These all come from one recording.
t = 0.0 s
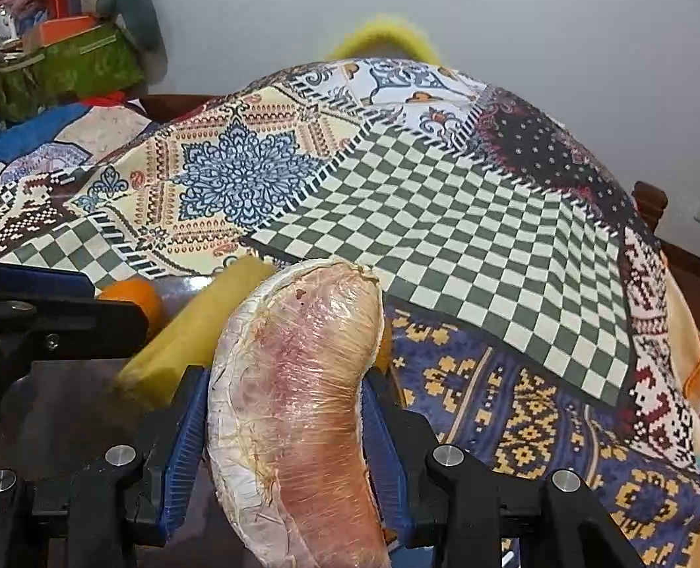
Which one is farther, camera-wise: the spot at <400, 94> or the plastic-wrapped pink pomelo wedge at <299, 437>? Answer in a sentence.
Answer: It would be the spot at <400, 94>.
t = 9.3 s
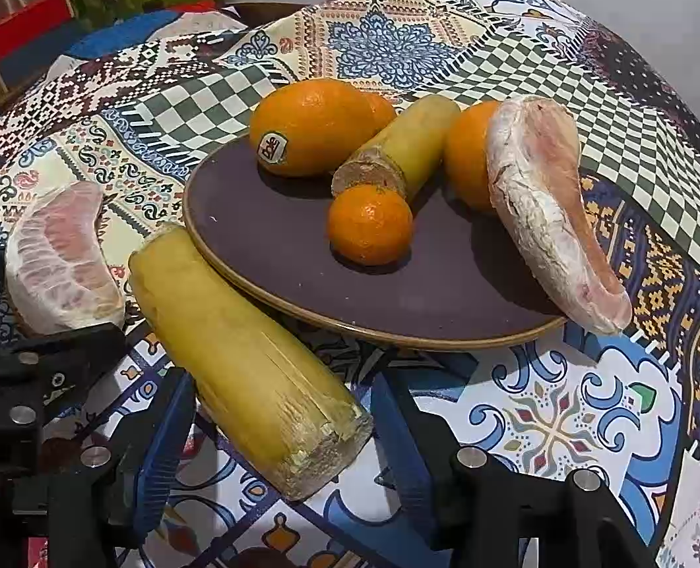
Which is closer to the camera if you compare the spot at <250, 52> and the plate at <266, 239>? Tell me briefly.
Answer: Should be the plate at <266, 239>.
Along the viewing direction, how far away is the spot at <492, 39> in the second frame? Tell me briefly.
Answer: Close to 34.2 centimeters.
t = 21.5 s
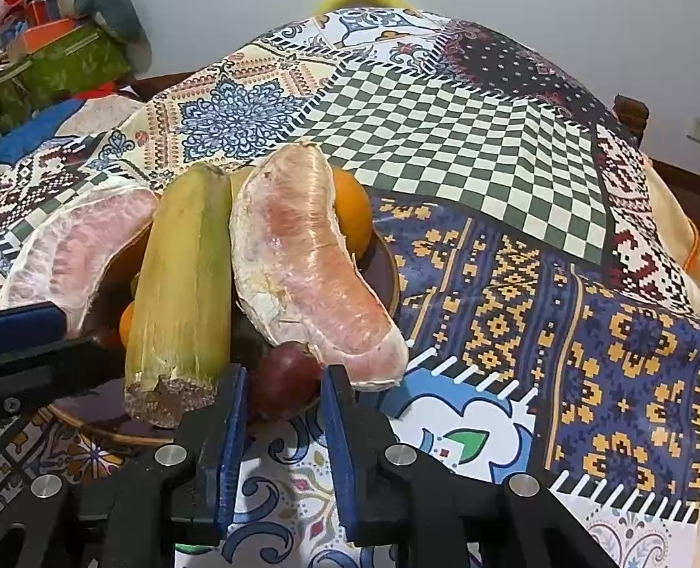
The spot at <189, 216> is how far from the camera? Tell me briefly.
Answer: Around 14.7 centimeters.
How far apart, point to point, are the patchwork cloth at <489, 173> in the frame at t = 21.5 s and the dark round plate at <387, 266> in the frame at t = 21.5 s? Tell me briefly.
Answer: Somewhere around 12.1 centimeters.
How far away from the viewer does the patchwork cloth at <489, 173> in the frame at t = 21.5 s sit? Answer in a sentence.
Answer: The depth is 25.7 centimeters.
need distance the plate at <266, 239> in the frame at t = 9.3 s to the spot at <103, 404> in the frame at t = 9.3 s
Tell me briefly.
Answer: About 9.3 centimeters.
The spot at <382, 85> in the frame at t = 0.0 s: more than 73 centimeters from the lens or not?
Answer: nope
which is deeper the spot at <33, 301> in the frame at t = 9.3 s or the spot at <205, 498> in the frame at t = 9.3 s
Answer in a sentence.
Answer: The more distant is the spot at <33, 301> in the frame at t = 9.3 s.
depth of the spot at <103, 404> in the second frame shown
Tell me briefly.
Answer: Maybe 12.6 centimeters.
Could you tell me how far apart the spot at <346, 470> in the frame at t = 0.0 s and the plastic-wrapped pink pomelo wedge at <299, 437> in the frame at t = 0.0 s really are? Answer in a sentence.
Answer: I'd say 1.6 centimeters.
